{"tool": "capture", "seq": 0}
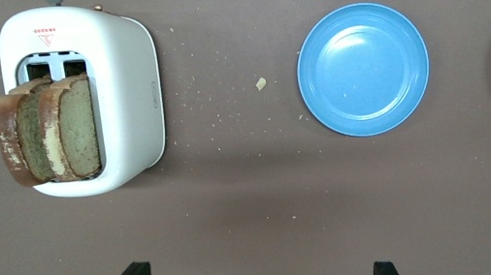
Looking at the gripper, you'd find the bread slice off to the left in this shot.
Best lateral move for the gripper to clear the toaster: right.
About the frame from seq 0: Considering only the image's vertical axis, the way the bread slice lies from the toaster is down.
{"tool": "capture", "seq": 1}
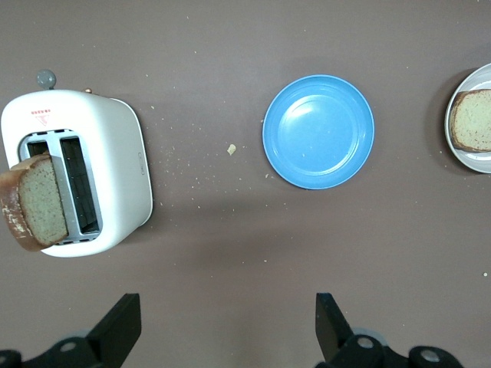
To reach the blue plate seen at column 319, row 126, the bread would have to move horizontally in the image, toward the right.
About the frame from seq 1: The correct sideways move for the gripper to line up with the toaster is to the left.
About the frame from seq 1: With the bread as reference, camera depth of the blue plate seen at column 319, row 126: farther.
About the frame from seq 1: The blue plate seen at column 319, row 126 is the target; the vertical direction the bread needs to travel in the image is up.
